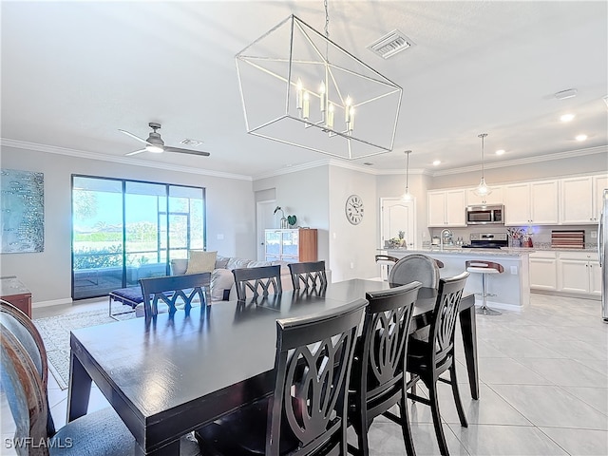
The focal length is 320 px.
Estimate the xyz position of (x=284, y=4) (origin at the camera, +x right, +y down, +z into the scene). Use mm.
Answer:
(-125, -1434, 2070)

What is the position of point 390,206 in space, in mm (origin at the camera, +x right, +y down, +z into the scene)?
(2079, -511, 7723)

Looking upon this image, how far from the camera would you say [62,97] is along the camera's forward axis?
346 centimetres

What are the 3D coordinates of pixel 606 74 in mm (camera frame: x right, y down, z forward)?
(2836, -1438, 3027)

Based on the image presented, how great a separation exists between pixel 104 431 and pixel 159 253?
6.10 meters

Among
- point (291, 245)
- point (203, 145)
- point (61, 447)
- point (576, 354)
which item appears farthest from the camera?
point (291, 245)

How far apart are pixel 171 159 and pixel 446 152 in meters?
5.38

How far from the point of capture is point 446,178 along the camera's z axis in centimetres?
778

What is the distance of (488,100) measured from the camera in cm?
362

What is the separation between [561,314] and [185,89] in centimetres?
577

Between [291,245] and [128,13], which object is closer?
[128,13]

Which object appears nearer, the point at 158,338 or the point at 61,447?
the point at 61,447

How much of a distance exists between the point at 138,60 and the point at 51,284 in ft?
15.6

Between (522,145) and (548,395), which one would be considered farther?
(522,145)

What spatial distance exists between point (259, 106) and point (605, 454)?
4.01 m

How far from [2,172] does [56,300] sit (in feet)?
7.38

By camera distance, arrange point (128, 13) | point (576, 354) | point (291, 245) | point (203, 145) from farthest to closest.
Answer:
point (291, 245) → point (203, 145) → point (576, 354) → point (128, 13)

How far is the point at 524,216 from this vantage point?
250 inches

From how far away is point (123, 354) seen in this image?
1304mm

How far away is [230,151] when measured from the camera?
5941mm

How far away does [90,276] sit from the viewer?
239 inches

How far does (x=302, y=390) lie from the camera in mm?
1143

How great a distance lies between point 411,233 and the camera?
7.55 metres
